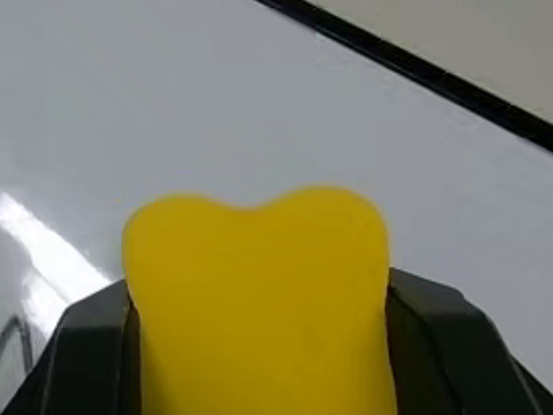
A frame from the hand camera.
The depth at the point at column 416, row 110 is 0.143 m.
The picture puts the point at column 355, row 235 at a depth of 0.099 m.
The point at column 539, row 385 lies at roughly 0.077 m from the camera.
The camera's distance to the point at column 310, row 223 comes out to 0.099 m.
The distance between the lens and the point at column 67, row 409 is 0.070 m.
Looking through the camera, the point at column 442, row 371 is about 0.078 m away.
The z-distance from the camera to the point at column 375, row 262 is 0.098 m.
